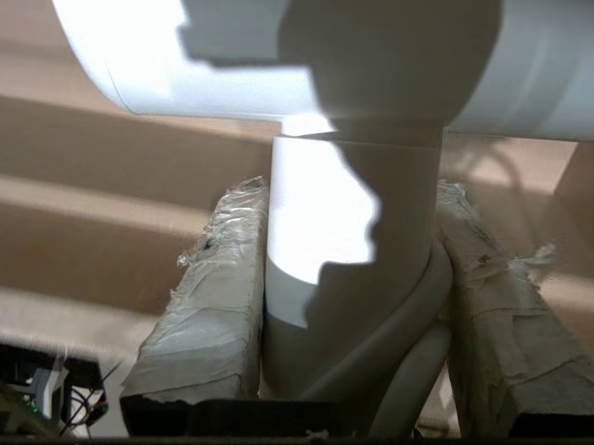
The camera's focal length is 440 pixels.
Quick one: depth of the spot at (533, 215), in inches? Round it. about 13 inches
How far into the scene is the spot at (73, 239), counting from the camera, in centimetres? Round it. about 26 centimetres
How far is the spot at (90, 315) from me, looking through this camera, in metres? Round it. about 0.22 metres
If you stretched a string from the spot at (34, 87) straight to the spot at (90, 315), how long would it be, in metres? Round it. about 0.24 metres
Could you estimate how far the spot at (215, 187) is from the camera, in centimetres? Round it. about 31 centimetres
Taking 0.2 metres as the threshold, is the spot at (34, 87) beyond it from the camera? yes
